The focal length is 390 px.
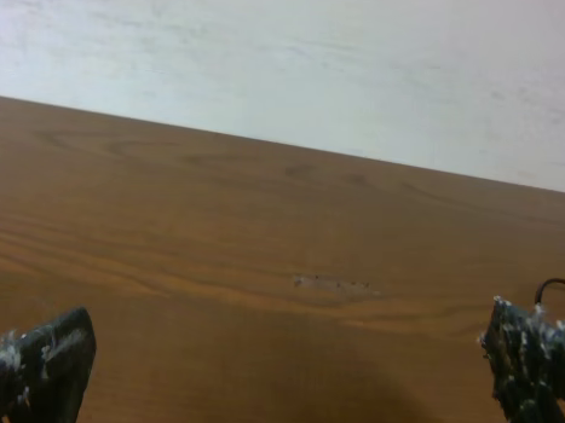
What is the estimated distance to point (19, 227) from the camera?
0.357 metres

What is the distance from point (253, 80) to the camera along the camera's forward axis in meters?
0.551

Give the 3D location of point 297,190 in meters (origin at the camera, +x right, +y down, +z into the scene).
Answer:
(0.018, -0.027, 0.496)

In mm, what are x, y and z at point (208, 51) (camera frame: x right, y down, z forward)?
(-101, -220, 534)

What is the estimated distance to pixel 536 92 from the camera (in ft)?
1.775

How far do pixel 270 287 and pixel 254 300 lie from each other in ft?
0.073

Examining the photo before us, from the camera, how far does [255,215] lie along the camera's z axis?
43.4 cm

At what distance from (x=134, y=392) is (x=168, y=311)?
0.224 ft

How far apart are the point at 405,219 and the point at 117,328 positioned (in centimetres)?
34.1

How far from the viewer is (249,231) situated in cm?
40.7

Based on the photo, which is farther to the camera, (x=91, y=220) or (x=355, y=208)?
(x=355, y=208)

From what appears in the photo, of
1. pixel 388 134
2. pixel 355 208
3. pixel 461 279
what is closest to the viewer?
pixel 461 279

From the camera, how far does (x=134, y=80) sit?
563 mm

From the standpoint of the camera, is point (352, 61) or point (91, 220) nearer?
point (91, 220)

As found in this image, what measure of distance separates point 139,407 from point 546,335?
0.769 ft

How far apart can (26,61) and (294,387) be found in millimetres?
583

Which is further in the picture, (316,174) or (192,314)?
(316,174)

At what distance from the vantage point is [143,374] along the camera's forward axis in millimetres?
258

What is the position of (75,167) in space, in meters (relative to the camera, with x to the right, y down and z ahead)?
(-0.243, -0.052, 0.457)

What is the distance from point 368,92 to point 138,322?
42.6cm

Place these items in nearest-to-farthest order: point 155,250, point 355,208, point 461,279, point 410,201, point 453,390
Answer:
point 453,390
point 155,250
point 461,279
point 355,208
point 410,201

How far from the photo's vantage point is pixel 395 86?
1.786ft

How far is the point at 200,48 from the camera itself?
533mm
